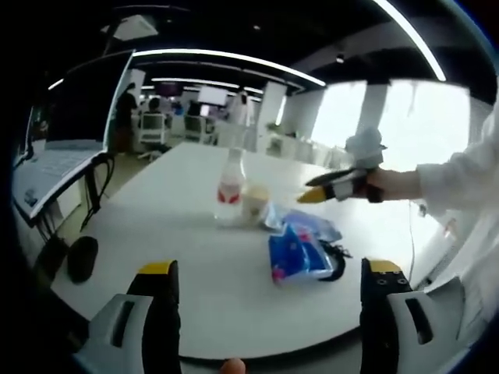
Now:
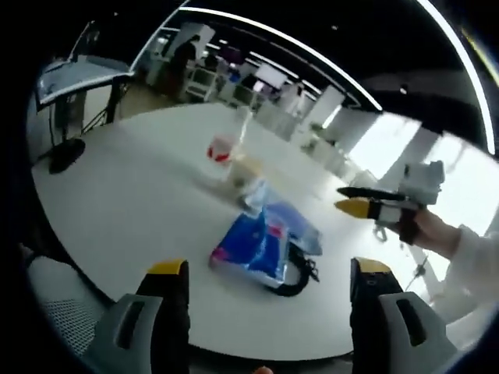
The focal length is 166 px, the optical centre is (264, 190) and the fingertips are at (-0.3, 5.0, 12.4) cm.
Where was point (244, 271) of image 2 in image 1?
[304, 275]
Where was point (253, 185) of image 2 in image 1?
[265, 208]
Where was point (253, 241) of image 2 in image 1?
[295, 252]
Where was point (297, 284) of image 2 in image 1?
[339, 267]
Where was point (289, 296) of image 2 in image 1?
[337, 278]
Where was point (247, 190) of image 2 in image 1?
[263, 214]
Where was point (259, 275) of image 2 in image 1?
[316, 273]
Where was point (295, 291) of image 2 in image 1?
[340, 273]
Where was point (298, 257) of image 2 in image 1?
[328, 247]
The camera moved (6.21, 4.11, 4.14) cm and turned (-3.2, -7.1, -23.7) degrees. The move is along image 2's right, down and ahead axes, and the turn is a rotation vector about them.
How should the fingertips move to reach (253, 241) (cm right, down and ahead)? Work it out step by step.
Same point in image 1: (295, 252)
Lens distortion: small
Without the rotation = (295, 252) rotated by (3.2, 7.1, 23.7) degrees = (289, 254)
Shift in x = 289 − 253 = 36 px
Pixels from centre = 289 − 264 = 25 px
Depth = (focal length × move right − pixels from centre × move ahead) / shift = (166 × 6.21 − 25 × 4.14) / 36 = (1030.86 − 103.5) / 36 = 927.36 / 36 = 25.8 cm
Right of the camera ≈ -1.8 cm
Down from the camera ≈ 8.1 cm
From the fingertips = (right, down, depth) − fingertips = (-1.8, 8.1, 25.8) − (-0.3, 5.0, 12.4) = (-1.5, 3.1, 13.4) cm
Between the fingers? no
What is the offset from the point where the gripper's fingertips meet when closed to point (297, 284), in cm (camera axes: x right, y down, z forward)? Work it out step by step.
Same point in image 1: (339, 267)
Lens distortion: too large to triangulate
Depth ≈ 25.6 cm
Right of the camera ≈ 5.9 cm
Down from the camera ≈ 16.7 cm
From the fingertips = (right, down, depth) − fingertips = (5.9, 16.7, 25.6) − (-0.3, 5.0, 12.4) = (6.2, 11.7, 13.2) cm
Between the fingers? no
